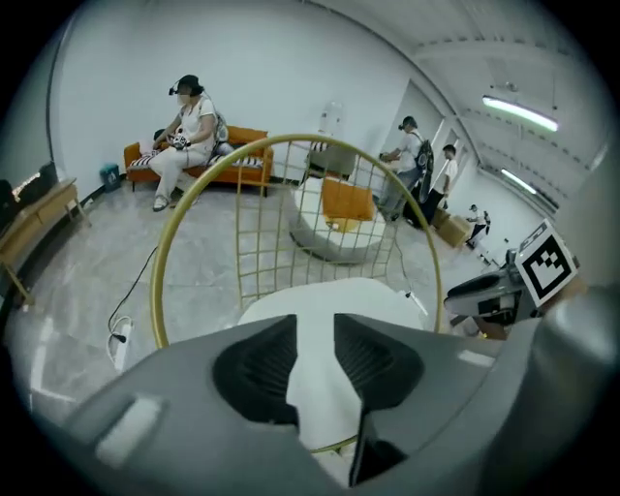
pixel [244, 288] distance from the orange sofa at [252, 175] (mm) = 1216
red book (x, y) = No red book in view.
